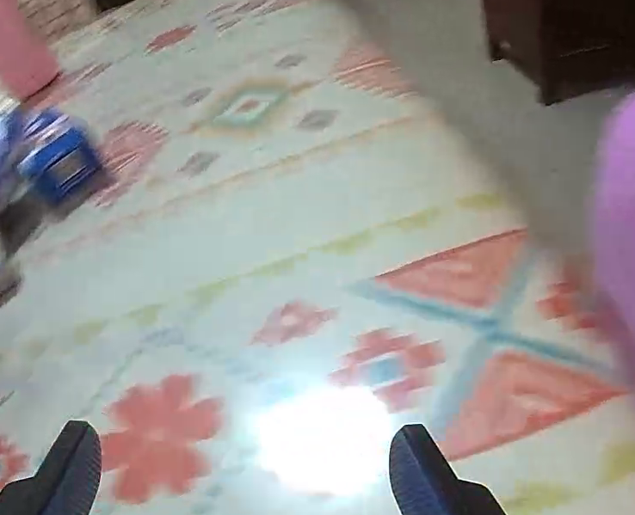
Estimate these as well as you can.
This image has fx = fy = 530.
<question>How much distance separates the camera from pixel <304, 426>? Don't use digits.</question>
<answer>Seventeen centimetres.</answer>
<question>What's the range from the camera to pixel <175, 53>? Don't use digits.</question>
<answer>Forty-four centimetres.</answer>
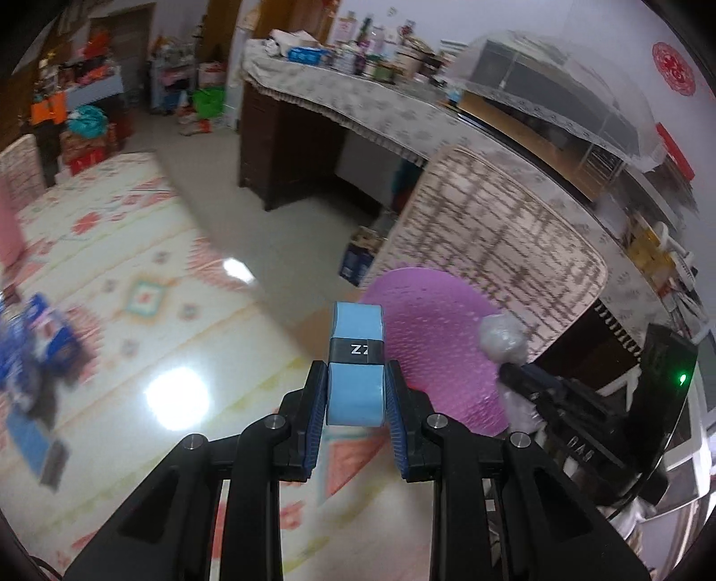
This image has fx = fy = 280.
<question>How much distance separates the camera from pixel <462, 290>? Don't use digits.</question>
<answer>Thirty-four centimetres.</answer>
<question>What's the range from the camera to pixel <145, 452>? Don't use digits.</question>
<answer>Fourteen centimetres.</answer>
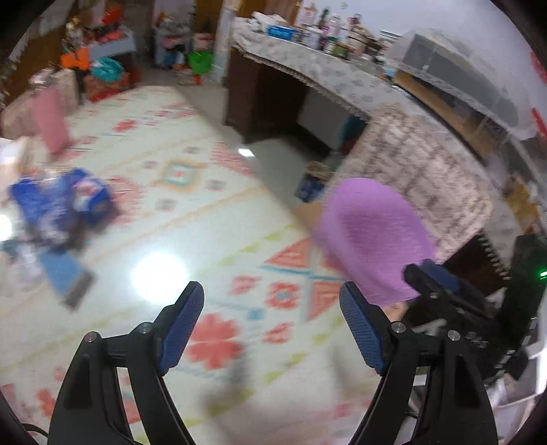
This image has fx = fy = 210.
<question>How much distance separates the camera from pixel <275, 136>? Don't use digits.</question>
<answer>One hundred seventy-one centimetres.</answer>
<question>What's the range from the camera to pixel <278, 257>? Don't use digits.</question>
<answer>Twenty-three centimetres.</answer>
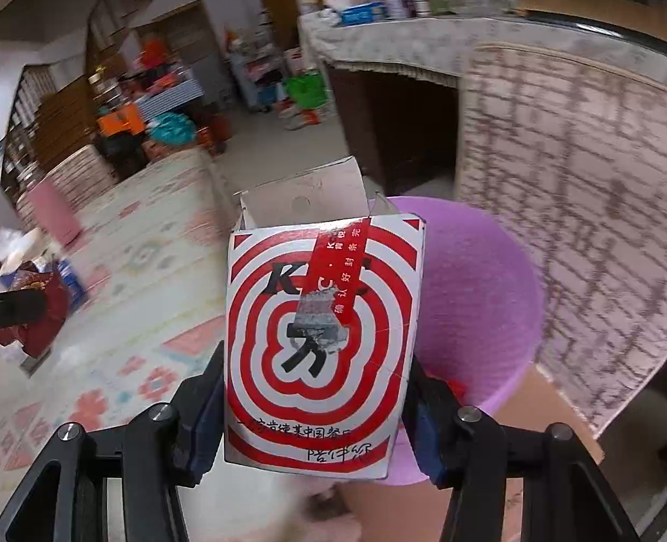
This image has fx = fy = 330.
<question>How much distance separates the camera from pixel <209, 208>? Don't use digits.</question>
<answer>Forty-two centimetres.</answer>
<question>What's the range from the camera to pixel <104, 110>? Don't use digits.</question>
<answer>Two hundred seven centimetres.</answer>
